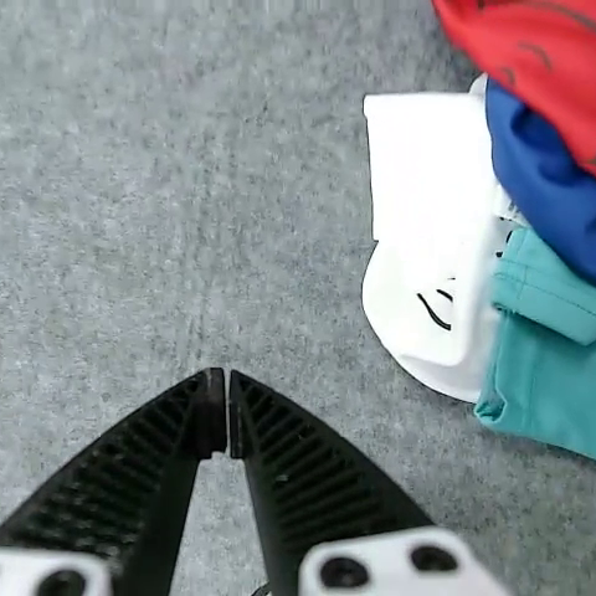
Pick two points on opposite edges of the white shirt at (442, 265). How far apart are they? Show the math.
Real size ≈ 13.5 cm
Edge pixels: (441, 392), (445, 93)
Apparent size = sqrt((445 - 441)^2 + (392 - 93)^2) = 299 px
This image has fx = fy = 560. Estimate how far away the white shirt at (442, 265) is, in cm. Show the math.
Distance from the camera = focal length * real size / apparent size = 560 * 13.5 / 299 = 25.3 cm
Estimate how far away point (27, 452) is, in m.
0.29
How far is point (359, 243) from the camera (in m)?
0.27
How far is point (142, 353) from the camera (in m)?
0.28
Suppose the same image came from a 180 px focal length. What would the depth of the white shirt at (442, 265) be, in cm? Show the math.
Distance from the camera = focal length * real size / apparent size = 180 * 13.5 / 299 = 8.1 cm
